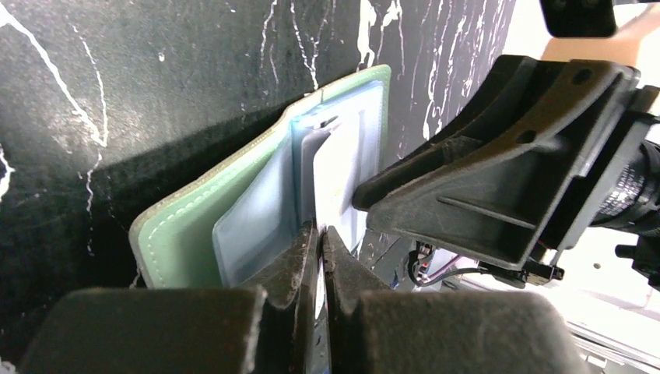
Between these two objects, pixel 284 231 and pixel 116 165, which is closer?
pixel 116 165

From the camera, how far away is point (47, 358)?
3.0 centimetres

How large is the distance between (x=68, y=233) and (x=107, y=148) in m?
0.02

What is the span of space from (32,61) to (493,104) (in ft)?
0.62

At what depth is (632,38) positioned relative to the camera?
0.520 ft

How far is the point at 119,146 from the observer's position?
84 mm

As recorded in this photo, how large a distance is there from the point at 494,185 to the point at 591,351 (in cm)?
72.9

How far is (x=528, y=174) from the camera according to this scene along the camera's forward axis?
15.9cm

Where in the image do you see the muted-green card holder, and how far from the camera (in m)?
[187,234], 0.097 m

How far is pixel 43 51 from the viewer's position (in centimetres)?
6.7

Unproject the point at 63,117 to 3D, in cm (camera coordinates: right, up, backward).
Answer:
(-5.7, 1.6, -7.2)

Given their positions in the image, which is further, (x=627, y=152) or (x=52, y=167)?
(x=627, y=152)

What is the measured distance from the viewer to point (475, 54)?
15.74 inches

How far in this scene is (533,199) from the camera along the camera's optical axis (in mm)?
159

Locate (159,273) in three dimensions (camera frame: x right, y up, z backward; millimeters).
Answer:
(-45, -23, -90)

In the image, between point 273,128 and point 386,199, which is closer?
point 273,128

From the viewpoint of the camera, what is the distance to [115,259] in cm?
9.2

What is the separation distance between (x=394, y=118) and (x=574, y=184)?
0.378ft
